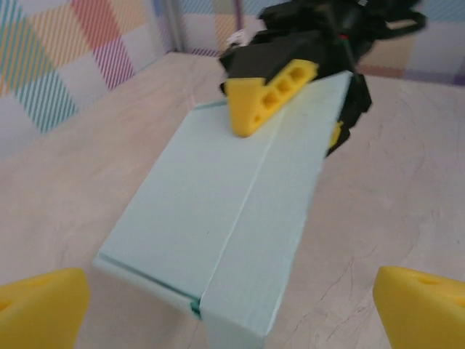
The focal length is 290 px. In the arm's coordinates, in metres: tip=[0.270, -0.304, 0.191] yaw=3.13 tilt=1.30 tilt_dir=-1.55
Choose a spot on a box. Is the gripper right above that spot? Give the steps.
Box: at (232, 211)
Going straight down, the gripper lands at: (239, 321)
Offset right in the picture ≈ -0.001 m
Offset up in the picture ≈ 0.055 m
Picture right, in the arm's axes = (cos(yaw), sin(yaw)) = (cos(3.13), sin(3.13)) = (-1.000, 0.012)
Picture up, in the arm's axes = (-sin(yaw), cos(yaw)) = (-0.012, -1.000)
Move = offset right × picture right + offset up × picture up = -0.001 × (-1.000, 0.012) + 0.055 × (-0.012, -1.000) = (0.000, -0.055) m
New position = tip + move = (0.270, -0.304) + (0.000, -0.055) = (0.270, -0.359) m
Length of the move = √(0.000² + (-0.055)²) = 0.055 m
Lined up (within 0.02 m)? 0.055 ≥ 0.02, so no
